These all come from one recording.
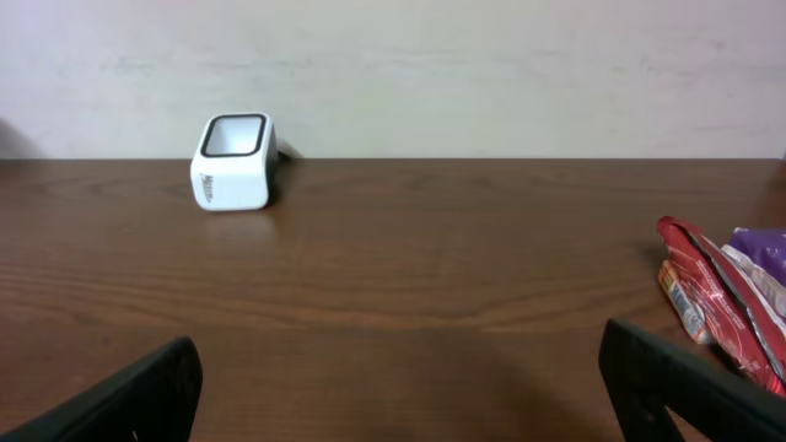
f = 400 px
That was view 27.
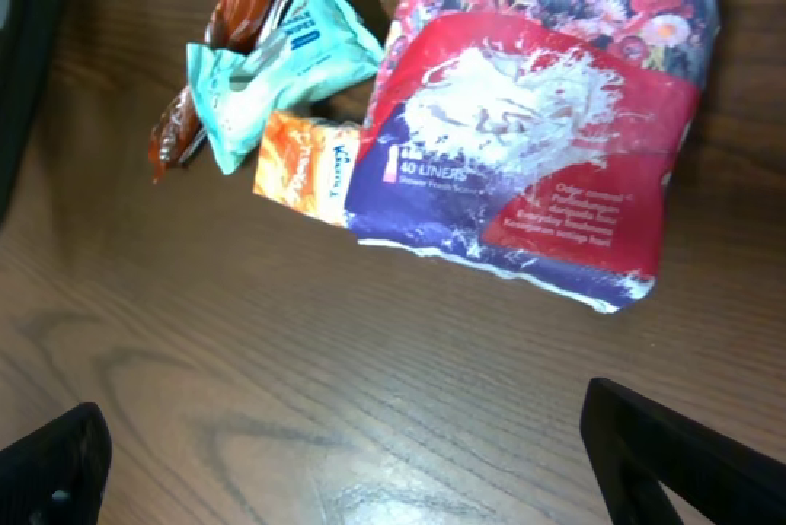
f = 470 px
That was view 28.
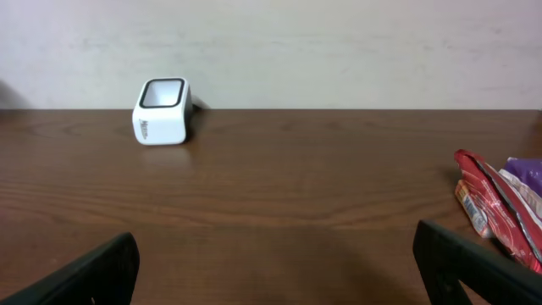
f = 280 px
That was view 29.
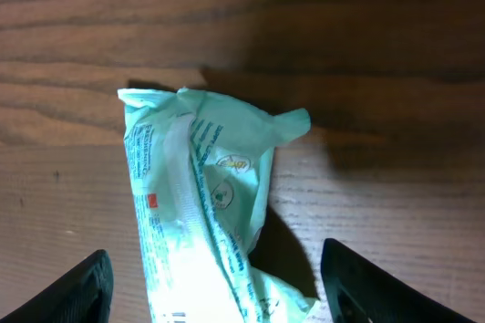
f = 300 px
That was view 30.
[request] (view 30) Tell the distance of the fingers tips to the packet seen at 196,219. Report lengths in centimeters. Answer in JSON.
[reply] {"answer_cm": 1.7}
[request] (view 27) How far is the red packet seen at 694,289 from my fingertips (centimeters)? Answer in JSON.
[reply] {"answer_cm": 32.0}
